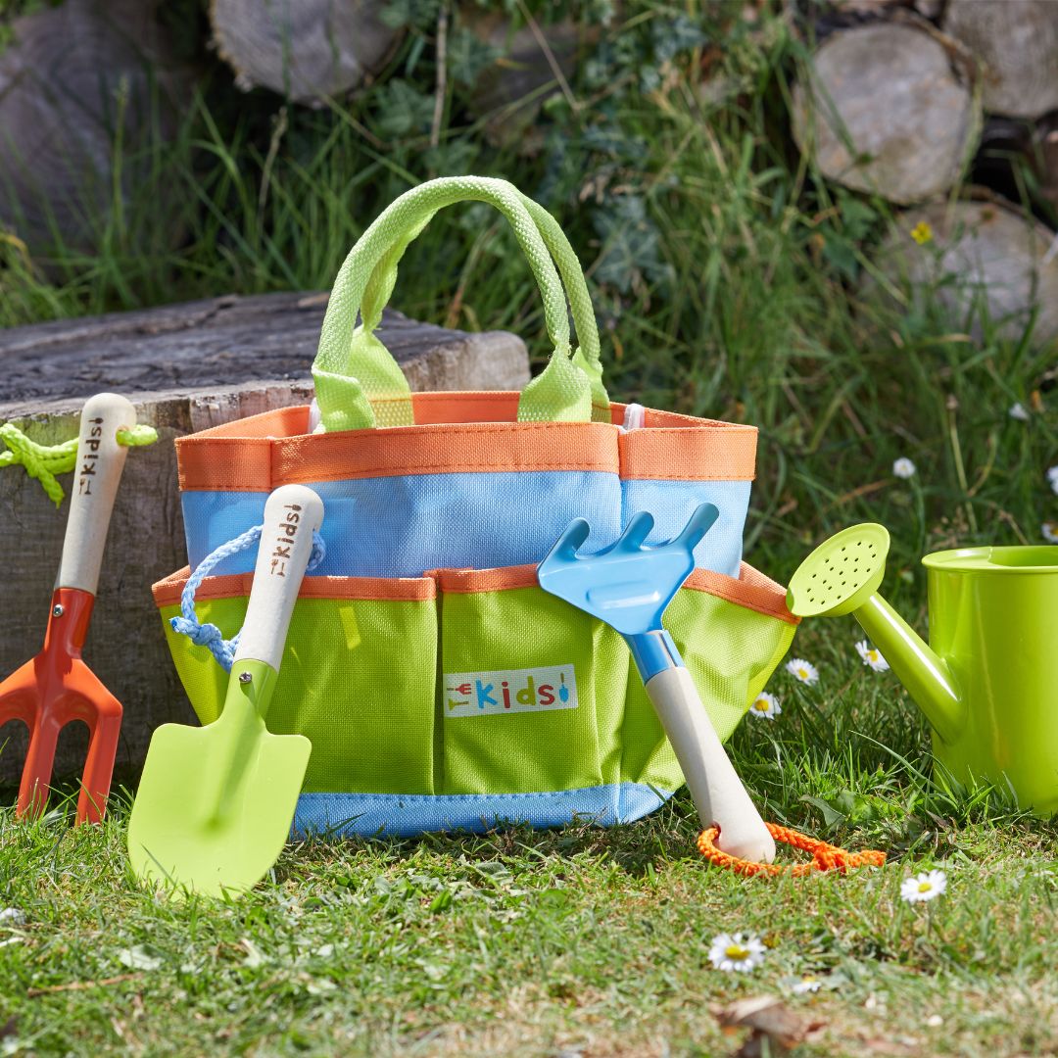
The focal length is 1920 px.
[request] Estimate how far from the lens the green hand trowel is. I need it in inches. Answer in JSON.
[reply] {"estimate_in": 35.3}
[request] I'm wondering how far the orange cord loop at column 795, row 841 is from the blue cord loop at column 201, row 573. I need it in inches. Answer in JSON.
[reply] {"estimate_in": 12.3}
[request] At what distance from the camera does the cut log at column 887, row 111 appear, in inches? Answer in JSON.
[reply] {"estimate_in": 61.3}
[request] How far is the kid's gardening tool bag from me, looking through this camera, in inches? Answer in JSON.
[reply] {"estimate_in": 37.0}
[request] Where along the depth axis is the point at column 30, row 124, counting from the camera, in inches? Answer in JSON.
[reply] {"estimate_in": 67.3}
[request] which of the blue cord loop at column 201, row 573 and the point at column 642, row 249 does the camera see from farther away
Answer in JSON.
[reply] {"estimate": "point at column 642, row 249"}
